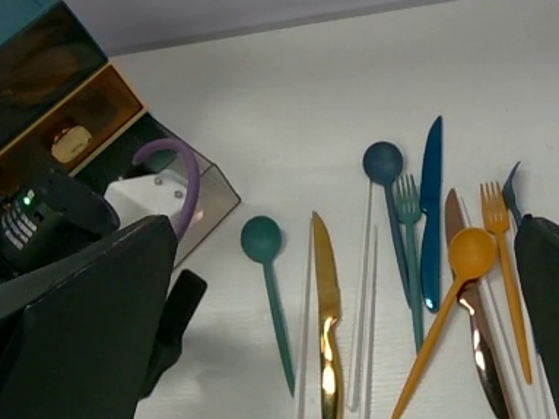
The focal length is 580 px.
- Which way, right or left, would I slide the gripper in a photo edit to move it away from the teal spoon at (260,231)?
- right
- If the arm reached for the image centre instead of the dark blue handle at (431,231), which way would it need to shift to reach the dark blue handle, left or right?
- right
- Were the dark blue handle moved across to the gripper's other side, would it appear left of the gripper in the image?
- yes
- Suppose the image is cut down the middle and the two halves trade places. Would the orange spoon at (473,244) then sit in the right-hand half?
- no
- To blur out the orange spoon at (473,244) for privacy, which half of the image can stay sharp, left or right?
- left
